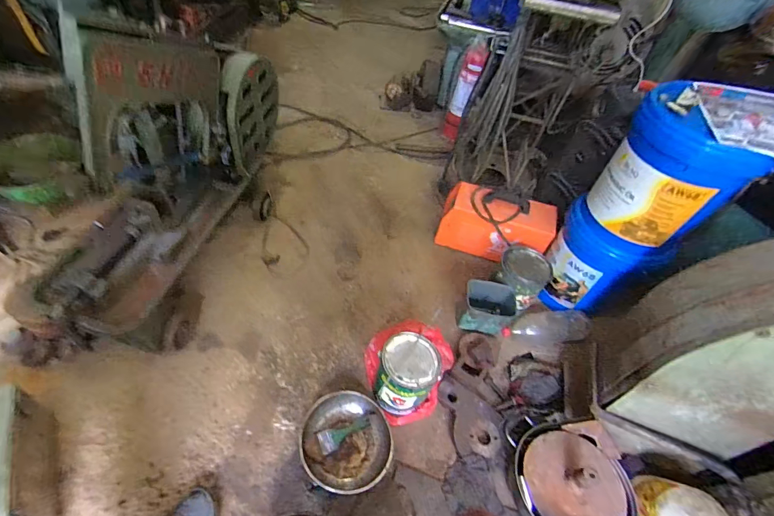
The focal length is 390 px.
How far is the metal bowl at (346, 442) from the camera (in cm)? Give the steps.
Opposite edges: (346, 390), (346, 495)
Physical span ≈ 28.8 cm
Apparent span = 495 - 390 = 105 px
Depth = focal length * physical span / apparent span = 390 * 28.8 / 105 = 107.0 cm
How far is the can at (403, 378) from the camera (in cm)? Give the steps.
Opposite edges: (407, 331), (407, 415)
Physical span ≈ 23.6 cm
Apparent span = 415 - 331 = 84 px
Depth = focal length * physical span / apparent span = 390 * 23.6 / 84 = 109.6 cm
